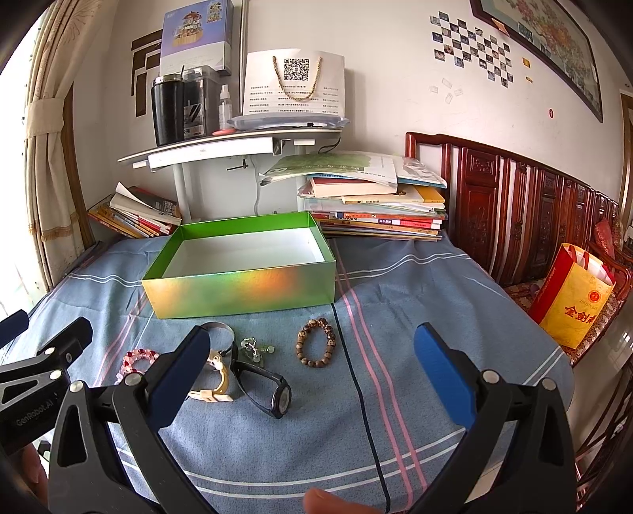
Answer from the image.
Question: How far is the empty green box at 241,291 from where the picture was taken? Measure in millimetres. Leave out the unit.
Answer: 312

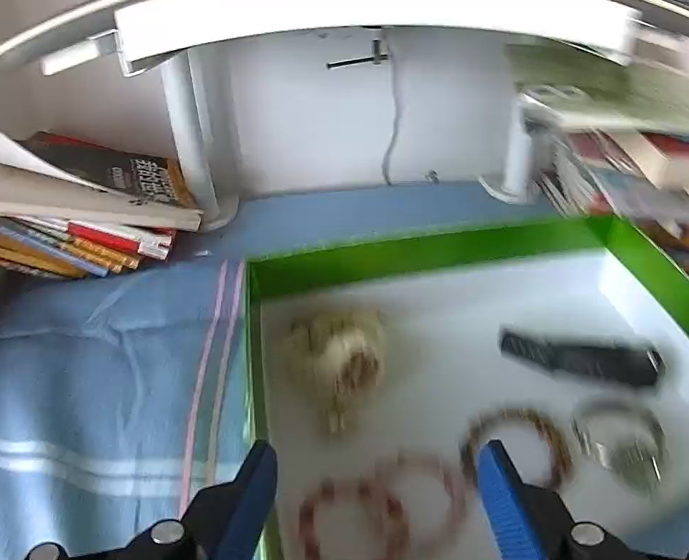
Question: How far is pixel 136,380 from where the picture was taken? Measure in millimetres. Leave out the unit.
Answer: 286

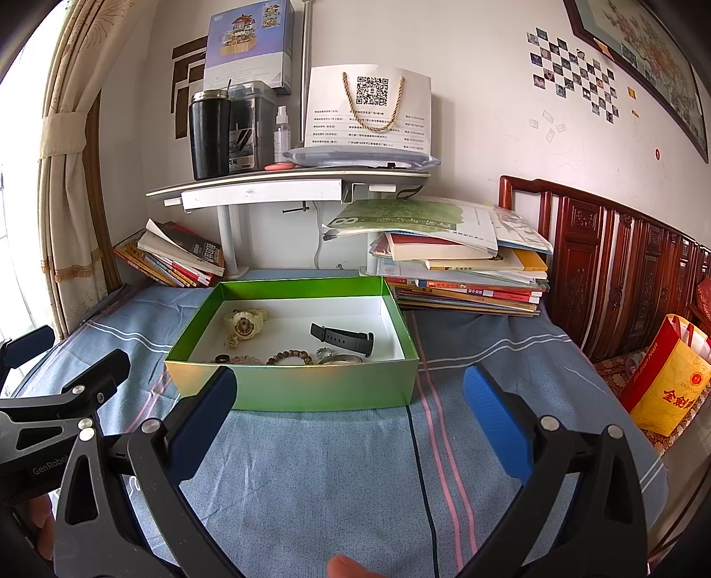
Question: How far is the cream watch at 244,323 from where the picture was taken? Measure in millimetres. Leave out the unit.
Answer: 395

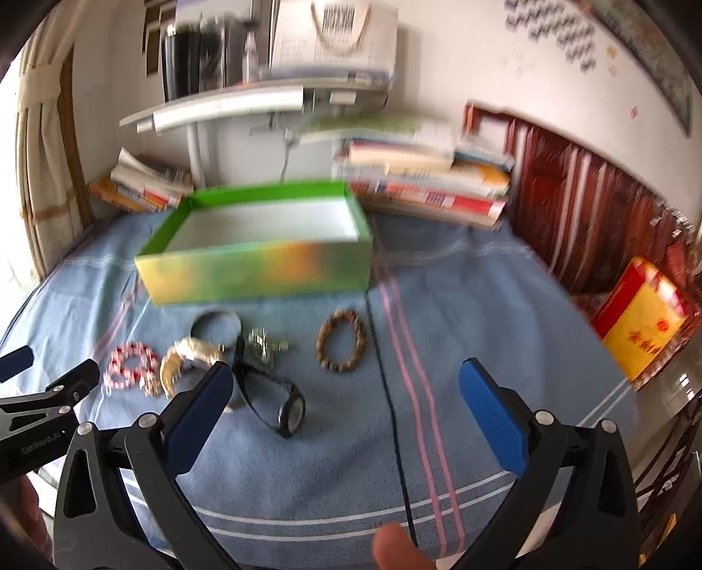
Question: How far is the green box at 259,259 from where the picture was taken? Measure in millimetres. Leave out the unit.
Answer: 268

